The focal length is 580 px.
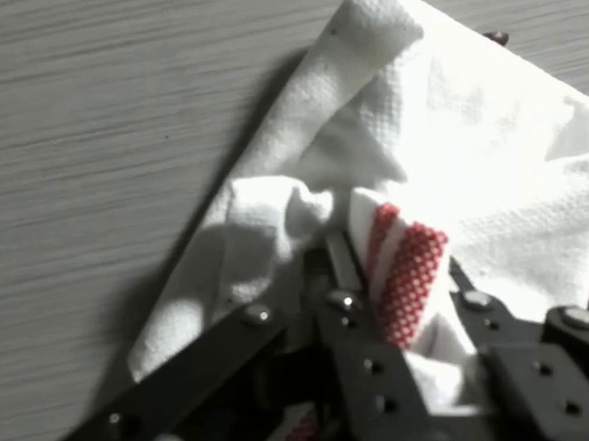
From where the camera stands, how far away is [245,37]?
172 millimetres

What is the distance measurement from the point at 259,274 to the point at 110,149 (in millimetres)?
60

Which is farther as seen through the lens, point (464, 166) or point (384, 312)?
point (464, 166)

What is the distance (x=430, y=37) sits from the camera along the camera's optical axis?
0.157m

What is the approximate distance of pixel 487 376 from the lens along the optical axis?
0.110 m

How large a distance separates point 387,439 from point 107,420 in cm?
4.2

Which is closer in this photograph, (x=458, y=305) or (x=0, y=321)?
(x=458, y=305)

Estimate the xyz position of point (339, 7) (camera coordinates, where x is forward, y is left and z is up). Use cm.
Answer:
(16.0, -1.2, 5.9)

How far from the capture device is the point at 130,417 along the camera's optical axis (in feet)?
0.296

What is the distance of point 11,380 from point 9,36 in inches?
4.42

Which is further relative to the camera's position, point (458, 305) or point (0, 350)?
point (0, 350)

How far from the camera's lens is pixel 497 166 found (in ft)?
0.558

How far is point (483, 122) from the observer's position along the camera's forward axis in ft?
0.546

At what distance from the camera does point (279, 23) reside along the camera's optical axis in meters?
0.172

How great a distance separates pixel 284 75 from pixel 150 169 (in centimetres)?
5.0

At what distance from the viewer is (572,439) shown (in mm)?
84

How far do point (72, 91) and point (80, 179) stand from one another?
27mm

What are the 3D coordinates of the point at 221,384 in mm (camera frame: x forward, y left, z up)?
(99, 12, -28)

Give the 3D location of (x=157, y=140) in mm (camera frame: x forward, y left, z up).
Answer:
(177, 42, 25)

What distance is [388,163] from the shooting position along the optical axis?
0.156 metres

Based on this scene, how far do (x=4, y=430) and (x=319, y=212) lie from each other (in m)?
0.135
